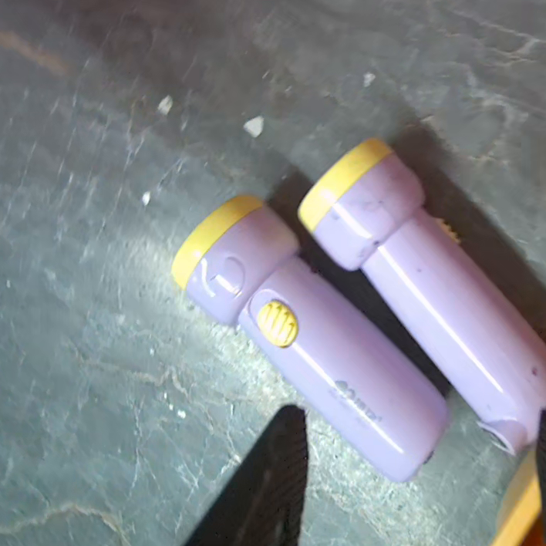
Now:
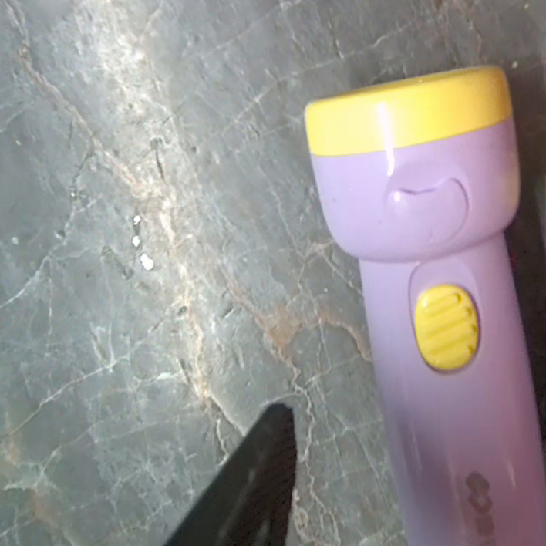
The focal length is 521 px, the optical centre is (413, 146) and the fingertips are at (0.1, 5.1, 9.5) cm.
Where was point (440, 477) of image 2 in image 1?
[324, 396]
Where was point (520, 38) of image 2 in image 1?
[279, 163]
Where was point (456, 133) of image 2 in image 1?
[217, 237]
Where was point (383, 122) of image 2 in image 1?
[196, 255]
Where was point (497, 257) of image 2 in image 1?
[294, 273]
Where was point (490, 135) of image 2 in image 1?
[238, 226]
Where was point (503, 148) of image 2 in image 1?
[258, 225]
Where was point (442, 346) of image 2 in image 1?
[279, 333]
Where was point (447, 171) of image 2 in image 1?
[222, 256]
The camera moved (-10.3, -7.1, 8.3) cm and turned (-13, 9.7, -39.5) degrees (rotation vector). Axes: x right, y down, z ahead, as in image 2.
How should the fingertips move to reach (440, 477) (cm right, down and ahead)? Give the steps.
Same point in image 1: (324, 396)
Lens distortion: small
Corrected for the turn = (324, 396) rotated by (13, -9.7, 39.5) degrees = (141, 142)
Disparity in y = 142 - 477 = -335 px
Pixels from centre = 142 - 146 = -4 px
Depth = (focal length * move down - pixels from centre * move ahead) / disparity = (521 * (-7.1) - (-4) * 8.3) / (-335) = (-3699.1 - (-33.2)) / (-335) = -3665.9 / (-335) = 10.9 cm
Right of the camera ≈ 0.6 cm
Down from the camera ≈ 6.5 cm
Offset = (right, down, depth) - fingertips = (0.6, 6.5, 10.9) - (0.1, 5.1, 9.5) = (0.5, 1.4, 1.4) cm
Between the fingers? no
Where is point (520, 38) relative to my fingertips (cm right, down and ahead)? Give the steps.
Same point in image 1: (279, 163)
Lens distortion: small
Corrected for the turn = (279, 163) rotated by (13, -9.7, 39.5) degrees = (243, -80)
Disparity in x = 243 - 520 = -277 px
Pixels from centre = 243 - 413 = -170 px
Depth = (focal length * move right - pixels from centre * move ahead) / disparity = (521 * (-10.3) - (-170) * 8.3) / (-277) = (-5366.3 - (-1411)) / (-277) = -3955.3 / (-277) = 14.3 cm
Right of the camera ≈ 2.9 cm
Down from the camera ≈ -2.7 cm
Offset = (right, down, depth) - fingertips = (2.9, -2.7, 14.3) - (0.1, 5.1, 9.5) = (2.8, -7.8, 4.8) cm
Between the fingers? no
